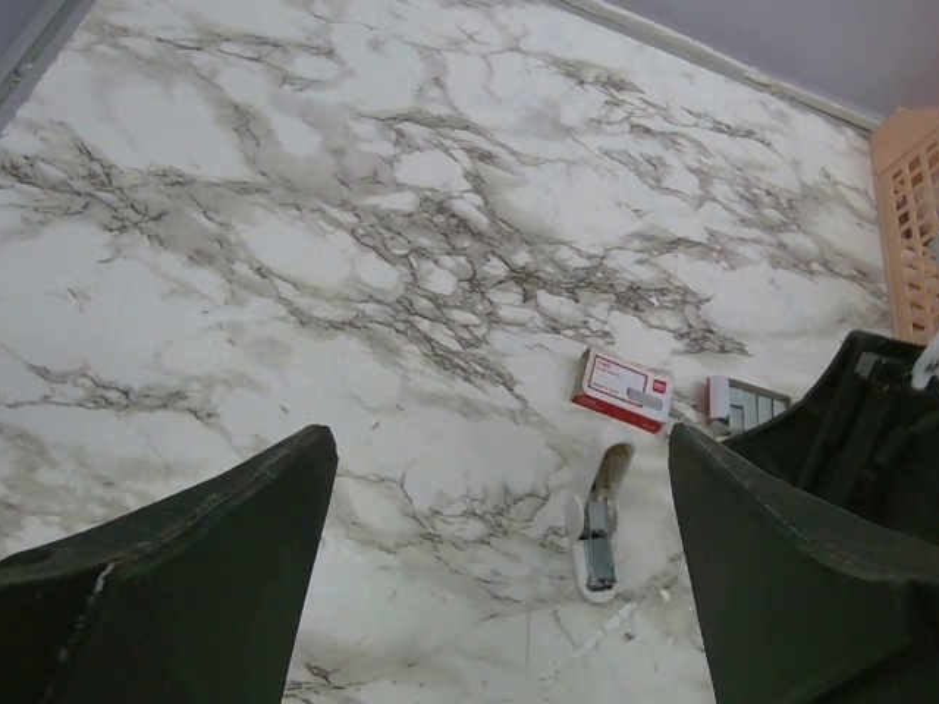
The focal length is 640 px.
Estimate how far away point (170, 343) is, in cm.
38.0
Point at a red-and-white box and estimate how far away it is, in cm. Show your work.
Pixel: (622, 389)
Edges: (579, 374), (669, 407)
Apparent size = √((669 − 579)² + (407 − 374)²) = 96 px
Physical size ≈ 6.9 cm
Distance from the camera = focal length × physical size ÷ apparent size = 640 × 6.9 ÷ 96 = 46.0 cm
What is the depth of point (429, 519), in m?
0.386
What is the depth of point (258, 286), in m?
0.411
